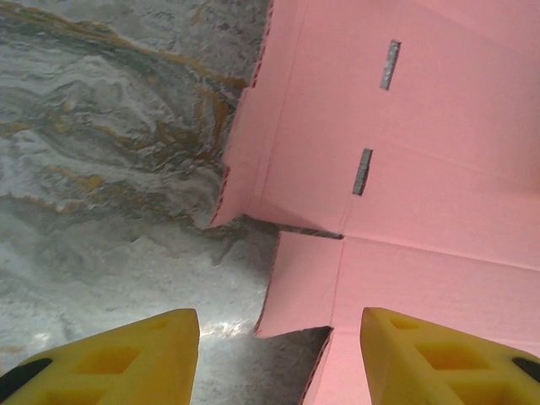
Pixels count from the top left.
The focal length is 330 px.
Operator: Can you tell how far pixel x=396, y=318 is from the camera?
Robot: About 8.1 centimeters
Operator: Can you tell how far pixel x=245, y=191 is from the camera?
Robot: About 12.6 centimeters
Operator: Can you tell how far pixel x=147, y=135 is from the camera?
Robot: About 11.3 centimeters
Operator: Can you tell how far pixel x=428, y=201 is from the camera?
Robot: About 15.4 centimeters
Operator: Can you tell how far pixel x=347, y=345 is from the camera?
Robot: About 15.2 centimeters
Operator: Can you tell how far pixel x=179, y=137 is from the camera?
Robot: About 11.6 centimeters
